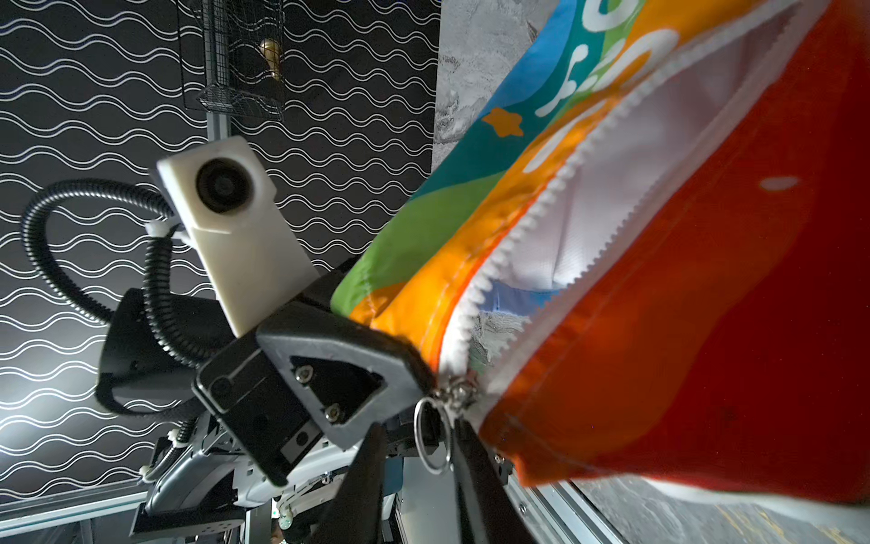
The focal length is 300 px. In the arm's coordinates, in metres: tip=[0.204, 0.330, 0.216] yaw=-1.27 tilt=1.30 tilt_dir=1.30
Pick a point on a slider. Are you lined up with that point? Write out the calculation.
Slider: pixel (459, 393)
Spot straight below the gripper: (783, 375)
Offset right in the picture ≈ 0.016 m, after correcting for the viewing angle (in raw pixels, the point is left of the landing spot)
Offset up in the picture ≈ 0.016 m, after correcting for the viewing angle (in raw pixels, the point is below the landing spot)
Picture right, in the arm's axes = (cos(yaw), sin(yaw)) = (cos(-1.27), sin(-1.27)) = (0.296, -0.955)
Picture up, in the arm's axes = (-sin(yaw), cos(yaw)) = (0.955, 0.296)
Move = offset right × picture right + offset up × picture up = 0.016 × (0.296, -0.955) + 0.016 × (0.955, 0.296) = (0.020, -0.011) m
New position = tip + move = (0.204, 0.330) + (0.020, -0.011) = (0.224, 0.319) m
Length of the move = √(0.020² + (-0.011)²) = 0.023 m
Lined up (within 0.02 m)? 0.023 ≥ 0.02, so no
